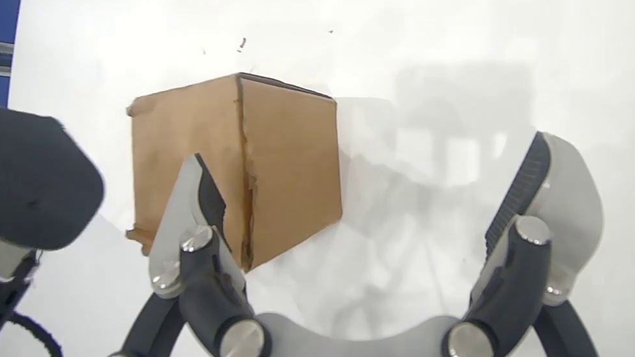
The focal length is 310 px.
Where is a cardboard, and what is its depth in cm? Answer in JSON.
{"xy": [263, 137], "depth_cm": 13.8}
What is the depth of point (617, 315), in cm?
14.1
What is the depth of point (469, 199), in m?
0.17
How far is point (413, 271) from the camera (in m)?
0.18
